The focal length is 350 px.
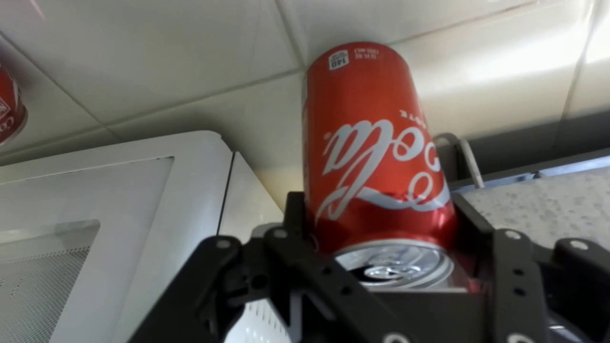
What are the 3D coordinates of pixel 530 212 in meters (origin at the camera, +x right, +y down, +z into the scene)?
(0.122, 0.022, 0.191)

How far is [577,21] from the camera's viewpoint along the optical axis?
0.18 metres

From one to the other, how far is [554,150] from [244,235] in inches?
9.20

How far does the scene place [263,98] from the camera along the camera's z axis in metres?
0.23

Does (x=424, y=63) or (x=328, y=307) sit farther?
(x=424, y=63)

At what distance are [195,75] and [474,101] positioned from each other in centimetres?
17.6

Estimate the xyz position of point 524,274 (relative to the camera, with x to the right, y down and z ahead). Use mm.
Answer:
(58, 27, 93)

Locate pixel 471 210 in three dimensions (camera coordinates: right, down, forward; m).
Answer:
(0.067, 0.015, 0.141)

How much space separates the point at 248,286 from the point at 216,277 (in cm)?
2.0

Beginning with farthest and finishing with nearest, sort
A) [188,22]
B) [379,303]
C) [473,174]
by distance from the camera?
1. [473,174]
2. [188,22]
3. [379,303]

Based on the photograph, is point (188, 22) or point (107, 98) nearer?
point (188, 22)

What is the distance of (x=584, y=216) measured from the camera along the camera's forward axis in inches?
7.07

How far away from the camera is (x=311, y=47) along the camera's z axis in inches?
7.73

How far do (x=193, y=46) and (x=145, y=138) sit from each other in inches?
3.63

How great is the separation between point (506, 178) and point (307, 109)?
0.14 m

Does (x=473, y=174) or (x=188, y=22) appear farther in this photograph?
(x=473, y=174)

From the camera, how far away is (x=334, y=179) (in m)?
0.14

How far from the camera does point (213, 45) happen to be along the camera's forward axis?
7.74 inches

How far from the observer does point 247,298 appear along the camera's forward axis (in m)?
0.12

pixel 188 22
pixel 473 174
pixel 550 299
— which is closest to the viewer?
pixel 550 299

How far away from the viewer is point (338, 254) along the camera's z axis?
0.406 feet

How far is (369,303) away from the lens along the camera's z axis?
0.08 m

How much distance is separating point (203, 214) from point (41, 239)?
0.12m
